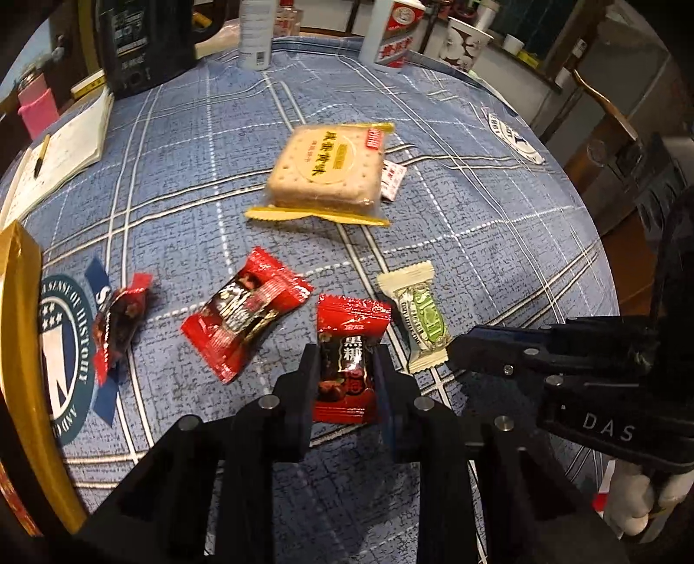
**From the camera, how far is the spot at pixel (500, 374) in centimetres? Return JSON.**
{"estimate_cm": 10.1}

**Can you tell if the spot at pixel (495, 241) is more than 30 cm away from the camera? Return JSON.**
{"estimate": false}

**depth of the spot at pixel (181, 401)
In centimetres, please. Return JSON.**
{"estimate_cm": 10.3}

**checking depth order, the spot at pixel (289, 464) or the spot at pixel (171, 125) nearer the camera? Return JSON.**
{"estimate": "spot at pixel (289, 464)"}

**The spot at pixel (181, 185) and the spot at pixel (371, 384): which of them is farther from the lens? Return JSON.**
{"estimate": "spot at pixel (181, 185)"}

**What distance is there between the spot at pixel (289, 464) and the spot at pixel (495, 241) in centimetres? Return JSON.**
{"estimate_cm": 20.7}

